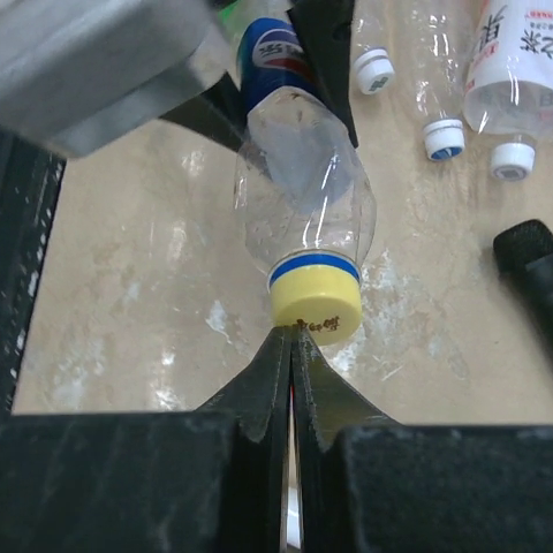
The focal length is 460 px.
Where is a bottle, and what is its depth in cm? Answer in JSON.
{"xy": [529, 72], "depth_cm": 32.4}
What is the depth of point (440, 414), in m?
0.342
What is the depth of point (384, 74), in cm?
35.8
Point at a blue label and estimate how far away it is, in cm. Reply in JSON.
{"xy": [272, 62], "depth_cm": 19.3}
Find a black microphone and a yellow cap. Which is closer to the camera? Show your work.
Black microphone: at (529, 254), depth ≈ 32.8 cm
Yellow cap: at (316, 294), depth ≈ 13.5 cm
Depths: 13.5 < 32.8
Answer: yellow cap
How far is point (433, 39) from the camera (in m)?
0.357
